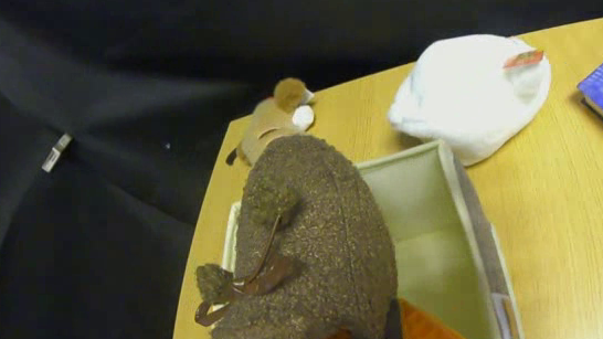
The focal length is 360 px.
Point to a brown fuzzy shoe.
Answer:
(313,243)

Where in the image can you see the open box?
(477, 233)

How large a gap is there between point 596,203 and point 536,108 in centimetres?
13.3

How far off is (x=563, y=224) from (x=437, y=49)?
24.3 centimetres

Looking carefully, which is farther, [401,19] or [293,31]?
[293,31]

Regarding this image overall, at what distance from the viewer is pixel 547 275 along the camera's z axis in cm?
26.8

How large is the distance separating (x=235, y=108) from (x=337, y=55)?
279 millimetres

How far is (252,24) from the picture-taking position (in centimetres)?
57.8

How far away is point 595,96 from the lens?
0.29 m

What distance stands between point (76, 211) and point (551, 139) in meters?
0.94

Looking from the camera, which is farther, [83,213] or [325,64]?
[83,213]

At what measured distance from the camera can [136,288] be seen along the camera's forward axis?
79.1 centimetres

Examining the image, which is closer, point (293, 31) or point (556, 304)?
point (556, 304)

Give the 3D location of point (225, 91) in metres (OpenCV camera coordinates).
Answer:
(-0.165, -0.185, 0.740)

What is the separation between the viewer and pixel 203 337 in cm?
48.2

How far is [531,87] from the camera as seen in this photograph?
0.941 ft

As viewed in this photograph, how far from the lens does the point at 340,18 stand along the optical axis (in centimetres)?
54.2

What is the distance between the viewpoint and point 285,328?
114 mm

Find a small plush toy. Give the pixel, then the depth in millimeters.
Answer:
[274,116], 556 millimeters

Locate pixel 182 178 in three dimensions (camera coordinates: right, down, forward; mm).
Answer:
(-313, 28, 916)
